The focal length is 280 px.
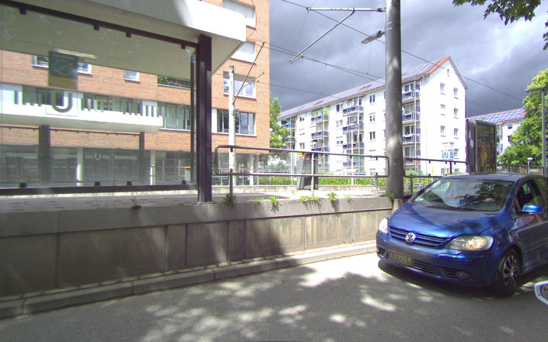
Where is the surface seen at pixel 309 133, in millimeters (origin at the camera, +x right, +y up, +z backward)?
(6476, 7430, -55086)

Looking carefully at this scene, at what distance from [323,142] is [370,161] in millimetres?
11110

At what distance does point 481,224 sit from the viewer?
12.9 feet

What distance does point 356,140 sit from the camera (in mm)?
43484

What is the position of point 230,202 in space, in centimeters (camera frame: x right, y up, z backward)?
(-71, -44, -437)

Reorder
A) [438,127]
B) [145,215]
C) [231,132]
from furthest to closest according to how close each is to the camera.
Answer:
[438,127]
[231,132]
[145,215]

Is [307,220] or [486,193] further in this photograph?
[486,193]

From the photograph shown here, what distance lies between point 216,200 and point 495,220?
4191 millimetres

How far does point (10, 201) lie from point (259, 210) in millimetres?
3647

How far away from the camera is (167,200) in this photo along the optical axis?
4651mm

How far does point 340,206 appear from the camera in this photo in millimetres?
5555

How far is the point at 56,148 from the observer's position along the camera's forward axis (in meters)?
3.41

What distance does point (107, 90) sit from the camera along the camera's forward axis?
3.70 m

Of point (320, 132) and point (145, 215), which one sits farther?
point (320, 132)

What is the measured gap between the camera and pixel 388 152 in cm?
653

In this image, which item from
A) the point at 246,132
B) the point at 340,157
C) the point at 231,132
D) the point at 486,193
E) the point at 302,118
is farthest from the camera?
the point at 302,118

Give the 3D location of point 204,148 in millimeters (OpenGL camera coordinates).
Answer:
(-1087, 355, -4257)

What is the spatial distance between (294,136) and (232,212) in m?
55.2

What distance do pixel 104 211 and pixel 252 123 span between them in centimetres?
2000

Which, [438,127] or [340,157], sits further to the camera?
[340,157]

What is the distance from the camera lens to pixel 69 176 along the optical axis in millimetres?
3472

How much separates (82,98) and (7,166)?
1.08 meters

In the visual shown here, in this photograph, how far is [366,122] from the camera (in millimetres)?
43944
